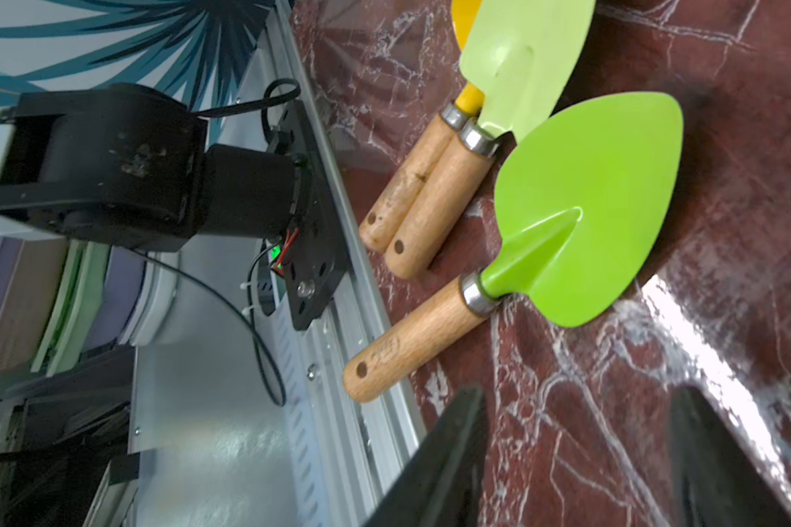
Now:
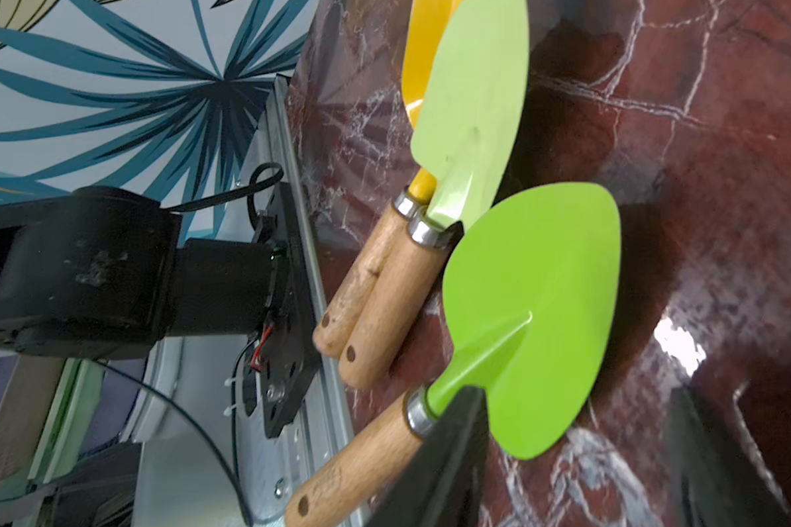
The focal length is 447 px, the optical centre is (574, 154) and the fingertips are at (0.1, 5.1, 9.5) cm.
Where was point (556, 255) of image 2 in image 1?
[616, 155]
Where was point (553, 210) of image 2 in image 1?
[617, 116]
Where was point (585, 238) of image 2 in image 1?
[648, 140]
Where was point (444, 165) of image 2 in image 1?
[493, 81]
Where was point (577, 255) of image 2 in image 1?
[637, 155]
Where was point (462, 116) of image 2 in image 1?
[516, 35]
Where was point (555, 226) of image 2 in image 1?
[618, 131]
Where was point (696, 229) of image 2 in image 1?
[742, 136]
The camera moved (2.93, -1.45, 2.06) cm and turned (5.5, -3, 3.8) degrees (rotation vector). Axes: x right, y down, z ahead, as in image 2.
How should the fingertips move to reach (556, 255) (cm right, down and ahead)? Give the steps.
Same point in image 1: (616, 155)
Lens distortion: small
With the camera's turn undone = (616, 155) rotated by (-5.5, 3, -3.8) degrees = (641, 195)
Parallax in x = 641 - 556 = 85 px
Pixels from centre = 641 - 574 = 67 px
Depth = (focal length × move right - pixels from centre × move ahead) / parallax = (447 × 2.93 - 67 × 2.06) / 85 = (1309.71 - 138.02) / 85 = 1171.69 / 85 = 13.8 cm
Right of the camera ≈ -0.6 cm
Down from the camera ≈ 2.9 cm
Offset = (right, down, depth) - fingertips = (-0.6, 2.9, 13.8) - (0.1, 5.1, 9.5) = (-0.7, -2.2, 4.3) cm
Between the fingers? no
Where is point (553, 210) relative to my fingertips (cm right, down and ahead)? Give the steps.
Same point in image 1: (617, 116)
Lens distortion: small
With the camera's turn undone = (617, 116) rotated by (-5.5, 3, -3.8) degrees = (639, 155)
Parallax in x = 639 - 553 = 86 px
Pixels from centre = 639 - 574 = 65 px
Depth = (focal length × move right - pixels from centre × move ahead) / parallax = (447 × 2.93 - 65 × 2.06) / 86 = (1309.71 - 133.9) / 86 = 1175.81 / 86 = 13.7 cm
Right of the camera = (x - centre x) × depth / focal length = (553 - 574) × 13.7 / 447 = -0.6 cm
Down from the camera = (y - centre y) × depth / focal length = (210 - 154) × 13.7 / 447 = 1.7 cm
Offset = (right, down, depth) - fingertips = (-0.6, 1.7, 13.7) - (0.1, 5.1, 9.5) = (-0.7, -3.4, 4.2) cm
Between the fingers? no
